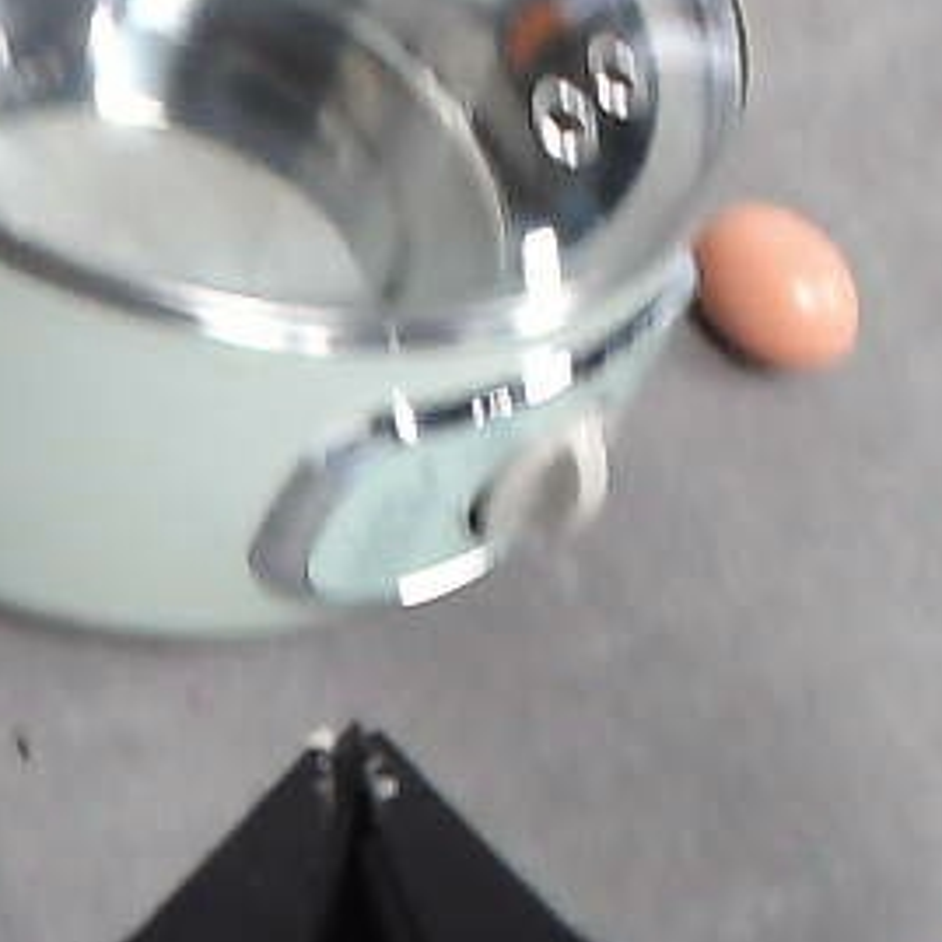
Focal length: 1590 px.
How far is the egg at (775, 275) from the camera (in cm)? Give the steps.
Actual size ≈ 5.4 cm
Edges: (775, 208), (775, 369)
Size in the image = 369 - 208 = 161 px
Depth = focal length · actual size / size in the image = 1590 · 5.4 / 161 = 53.3 cm
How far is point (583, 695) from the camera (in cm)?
42.6
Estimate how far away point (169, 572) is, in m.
0.342
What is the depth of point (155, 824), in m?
0.370
